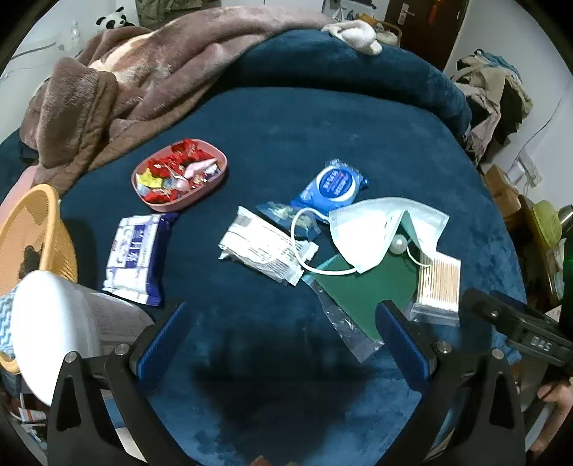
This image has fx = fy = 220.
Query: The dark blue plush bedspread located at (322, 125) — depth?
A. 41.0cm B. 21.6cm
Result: A
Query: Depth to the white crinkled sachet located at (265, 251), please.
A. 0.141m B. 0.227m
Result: B
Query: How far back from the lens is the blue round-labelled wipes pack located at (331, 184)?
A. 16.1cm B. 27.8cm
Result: B
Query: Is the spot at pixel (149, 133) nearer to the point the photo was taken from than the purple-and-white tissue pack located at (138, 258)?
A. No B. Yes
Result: A
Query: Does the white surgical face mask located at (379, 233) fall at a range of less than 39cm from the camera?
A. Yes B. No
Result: A
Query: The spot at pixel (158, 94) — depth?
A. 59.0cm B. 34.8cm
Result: B
